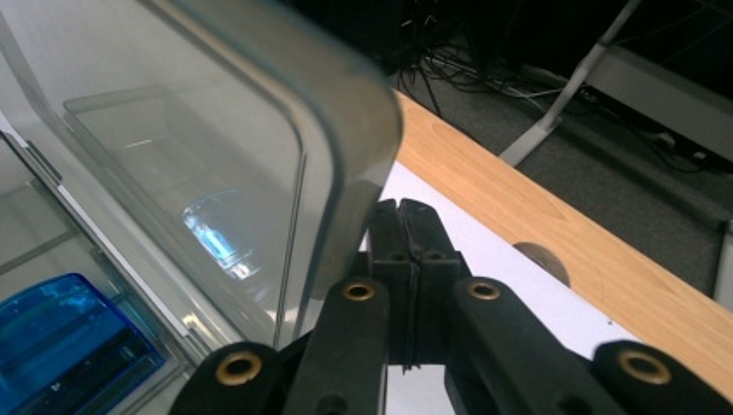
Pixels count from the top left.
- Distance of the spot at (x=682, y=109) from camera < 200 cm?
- yes
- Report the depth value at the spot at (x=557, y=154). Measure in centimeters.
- 145.3 cm
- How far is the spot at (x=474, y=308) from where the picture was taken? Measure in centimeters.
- 6.6 cm
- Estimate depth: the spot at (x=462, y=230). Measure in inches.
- 9.9 in
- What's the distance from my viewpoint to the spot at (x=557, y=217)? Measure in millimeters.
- 307 mm
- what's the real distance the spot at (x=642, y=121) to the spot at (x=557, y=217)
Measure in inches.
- 68.6 in
